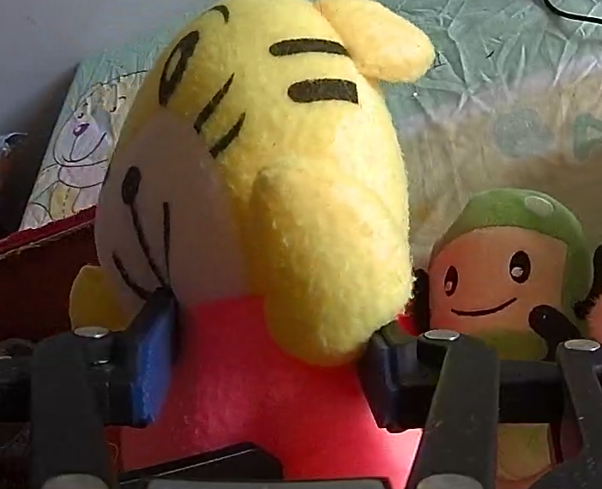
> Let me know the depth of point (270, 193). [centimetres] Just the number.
12.8
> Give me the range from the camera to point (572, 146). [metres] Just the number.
0.364
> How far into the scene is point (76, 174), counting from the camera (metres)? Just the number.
0.560
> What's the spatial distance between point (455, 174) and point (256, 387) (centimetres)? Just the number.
29.2
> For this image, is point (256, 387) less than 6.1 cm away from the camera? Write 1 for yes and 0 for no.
0
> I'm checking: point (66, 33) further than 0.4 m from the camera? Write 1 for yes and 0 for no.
1
